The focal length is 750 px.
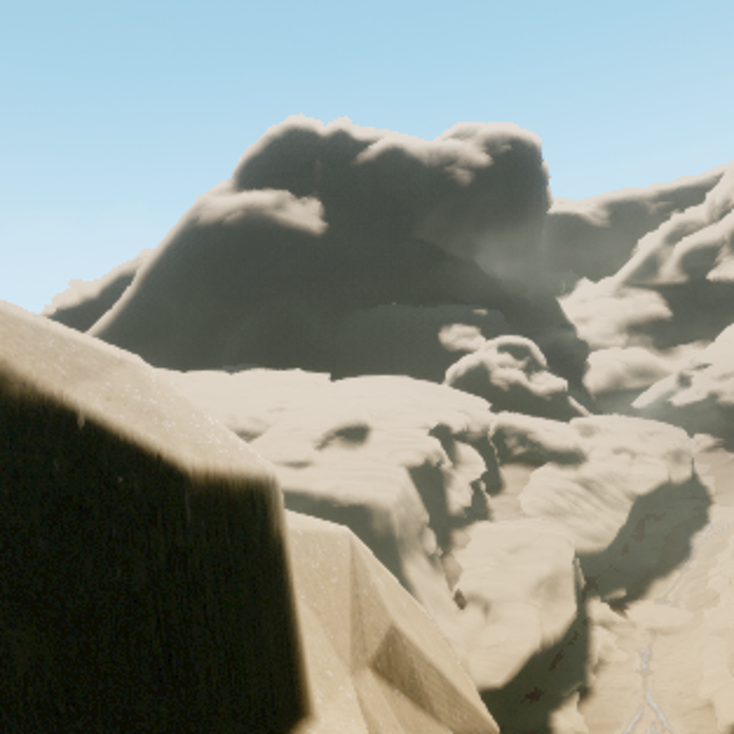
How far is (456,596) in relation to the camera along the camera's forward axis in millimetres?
28696

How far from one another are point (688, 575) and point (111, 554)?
3929cm

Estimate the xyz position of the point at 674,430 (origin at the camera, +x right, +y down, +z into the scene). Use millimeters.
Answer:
(20116, 4268, 48285)

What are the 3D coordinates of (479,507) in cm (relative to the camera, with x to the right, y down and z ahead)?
(551, 696, 3600)

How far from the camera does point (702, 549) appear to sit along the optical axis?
37.8m

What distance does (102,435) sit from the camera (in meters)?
1.34

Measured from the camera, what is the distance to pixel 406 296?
2903 inches

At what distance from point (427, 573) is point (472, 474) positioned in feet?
28.5

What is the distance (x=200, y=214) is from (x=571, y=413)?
40.1 metres

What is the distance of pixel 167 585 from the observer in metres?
1.29

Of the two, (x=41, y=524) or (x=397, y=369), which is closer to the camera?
(x=41, y=524)

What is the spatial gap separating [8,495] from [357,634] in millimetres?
1270

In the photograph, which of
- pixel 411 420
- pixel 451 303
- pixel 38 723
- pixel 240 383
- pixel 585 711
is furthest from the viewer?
pixel 451 303

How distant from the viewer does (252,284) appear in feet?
226

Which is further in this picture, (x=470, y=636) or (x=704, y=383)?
(x=704, y=383)

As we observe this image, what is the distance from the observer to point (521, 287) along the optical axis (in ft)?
249

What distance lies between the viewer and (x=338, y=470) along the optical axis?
31918 millimetres

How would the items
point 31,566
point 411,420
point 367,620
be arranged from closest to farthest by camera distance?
1. point 31,566
2. point 367,620
3. point 411,420

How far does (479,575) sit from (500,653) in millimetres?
4127

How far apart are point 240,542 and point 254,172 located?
82213mm

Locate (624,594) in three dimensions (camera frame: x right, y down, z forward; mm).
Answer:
(12120, 10746, 34117)

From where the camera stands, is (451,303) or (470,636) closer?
(470,636)

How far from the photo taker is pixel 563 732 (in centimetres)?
2468
